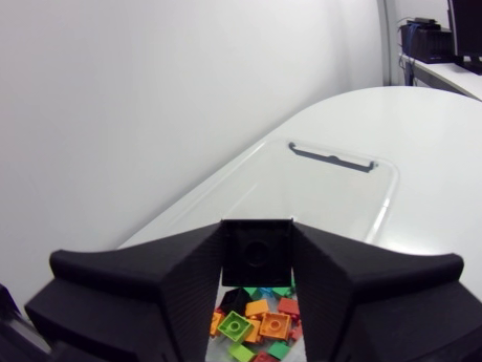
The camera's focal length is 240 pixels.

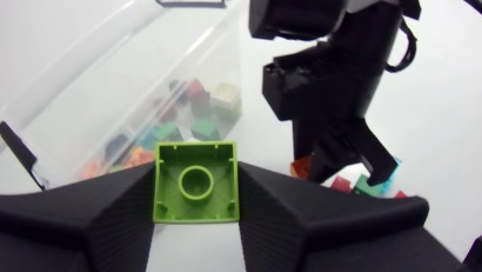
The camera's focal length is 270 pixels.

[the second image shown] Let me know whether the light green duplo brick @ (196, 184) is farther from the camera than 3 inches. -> Yes.
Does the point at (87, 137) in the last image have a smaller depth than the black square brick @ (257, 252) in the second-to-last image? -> No.
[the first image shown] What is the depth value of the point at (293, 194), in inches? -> 13.9 inches.
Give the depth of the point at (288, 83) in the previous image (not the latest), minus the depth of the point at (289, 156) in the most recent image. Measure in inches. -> 14.3 inches.
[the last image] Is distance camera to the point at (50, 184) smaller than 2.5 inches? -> No.
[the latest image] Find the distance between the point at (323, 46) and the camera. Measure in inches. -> 8.0 inches.
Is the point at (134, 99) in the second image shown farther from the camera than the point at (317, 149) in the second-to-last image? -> Yes.
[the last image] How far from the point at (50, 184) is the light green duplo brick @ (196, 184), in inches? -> 4.7 inches.
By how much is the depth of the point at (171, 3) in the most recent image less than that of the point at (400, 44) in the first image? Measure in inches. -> 26.8 inches.
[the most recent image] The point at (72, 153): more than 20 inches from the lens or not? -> No.
